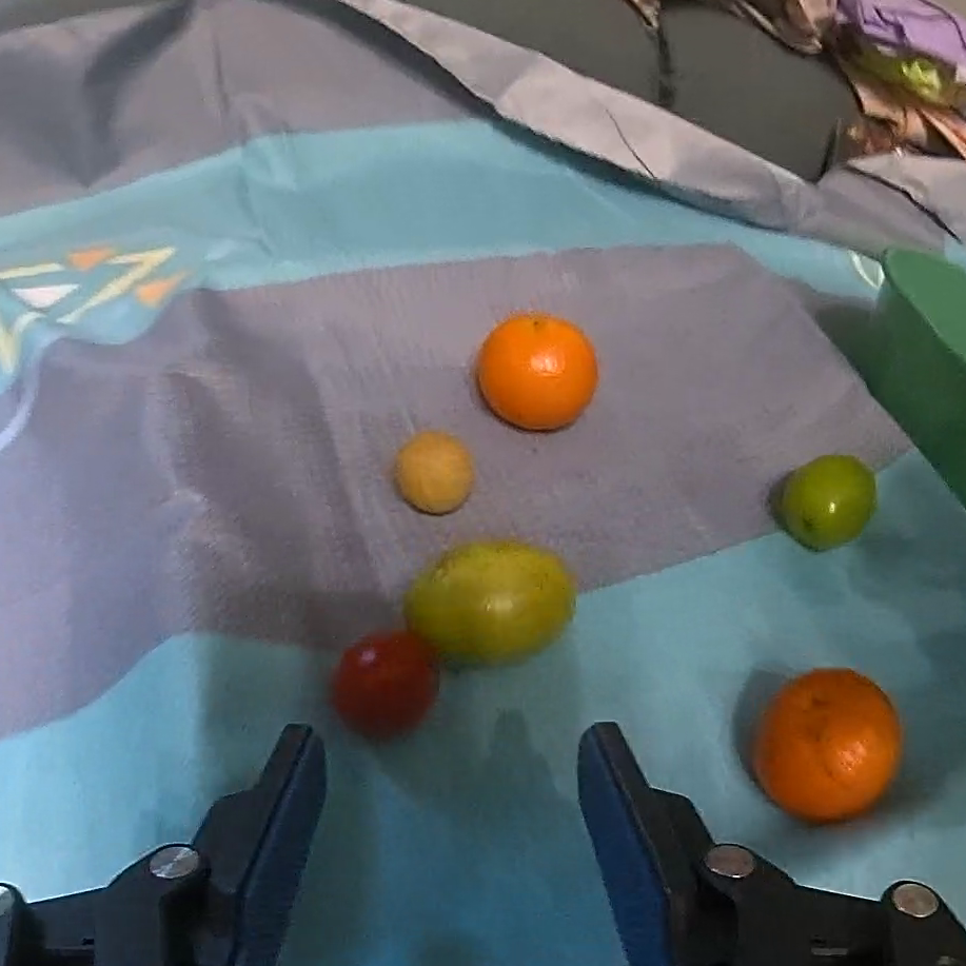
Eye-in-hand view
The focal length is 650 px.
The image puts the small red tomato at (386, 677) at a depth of 6.1 inches.
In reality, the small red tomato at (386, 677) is 1.0 inches wide.
